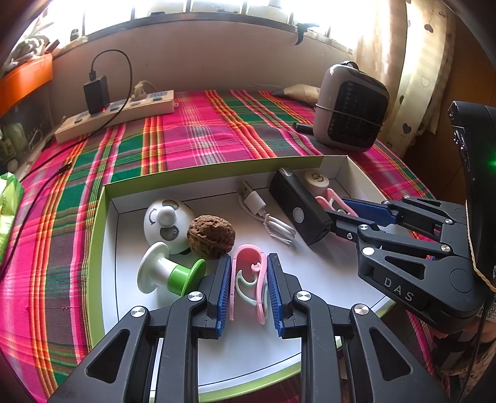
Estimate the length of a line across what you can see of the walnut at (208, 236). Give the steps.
Physical size ~ 3.0 cm
Edge pixels: (188, 230), (233, 245)
Size in the image = sqrt((233 - 188)**2 + (245 - 230)**2) = 47 px
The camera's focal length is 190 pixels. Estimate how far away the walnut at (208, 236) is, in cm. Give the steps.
Depth = focal length * physical size / size in the image = 190 * 3.0 / 47 = 12.1 cm
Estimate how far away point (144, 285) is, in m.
0.088
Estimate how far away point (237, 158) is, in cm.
21.1
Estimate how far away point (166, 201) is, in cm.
12.9
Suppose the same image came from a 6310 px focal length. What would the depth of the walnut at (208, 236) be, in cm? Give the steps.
Depth = focal length * physical size / size in the image = 6310 * 3.0 / 47 = 402.8 cm
